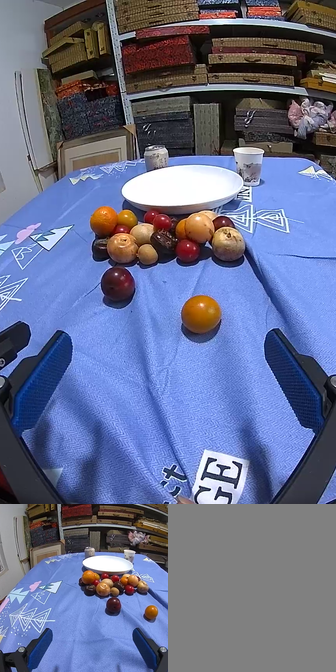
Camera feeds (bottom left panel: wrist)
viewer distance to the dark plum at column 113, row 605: 10 inches
